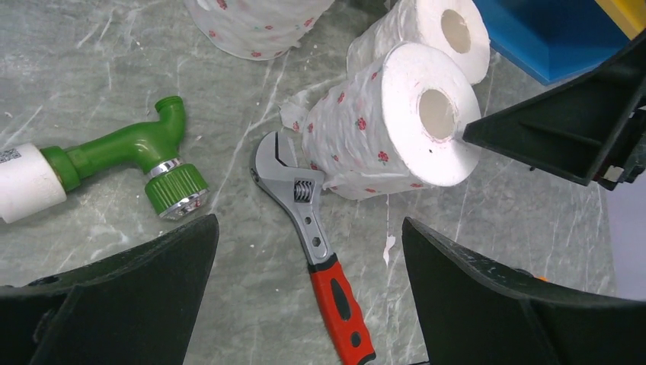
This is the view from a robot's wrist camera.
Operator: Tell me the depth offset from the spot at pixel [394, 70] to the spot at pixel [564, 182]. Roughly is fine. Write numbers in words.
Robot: Thirty-six centimetres.
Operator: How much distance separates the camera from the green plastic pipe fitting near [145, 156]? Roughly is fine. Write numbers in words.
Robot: Twenty-two centimetres.
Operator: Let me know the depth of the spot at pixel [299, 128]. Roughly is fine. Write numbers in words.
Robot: Thirty-one centimetres.
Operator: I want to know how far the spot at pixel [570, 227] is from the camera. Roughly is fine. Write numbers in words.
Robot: Fifty-eight centimetres.
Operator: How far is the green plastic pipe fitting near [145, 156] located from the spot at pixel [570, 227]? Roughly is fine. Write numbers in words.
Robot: Sixty-seven centimetres.
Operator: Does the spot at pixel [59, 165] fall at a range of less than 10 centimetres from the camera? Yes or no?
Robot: No.
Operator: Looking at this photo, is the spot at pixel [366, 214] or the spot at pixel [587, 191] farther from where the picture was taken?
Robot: The spot at pixel [587, 191].
